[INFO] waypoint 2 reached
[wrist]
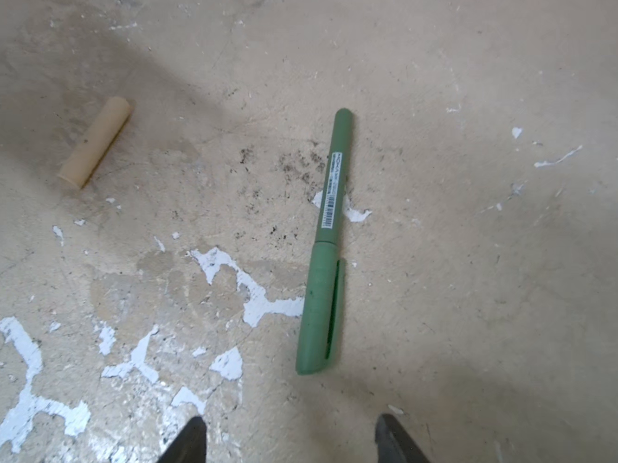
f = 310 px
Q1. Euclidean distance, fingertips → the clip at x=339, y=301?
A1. 0.072 m

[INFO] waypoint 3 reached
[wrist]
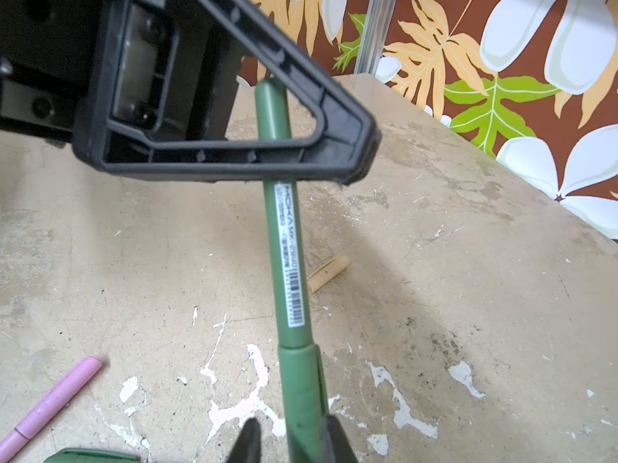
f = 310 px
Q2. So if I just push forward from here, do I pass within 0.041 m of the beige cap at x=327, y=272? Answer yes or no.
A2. no

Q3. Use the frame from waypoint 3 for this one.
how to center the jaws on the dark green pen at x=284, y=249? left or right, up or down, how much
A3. right by 0.000 m, then up by 0.047 m

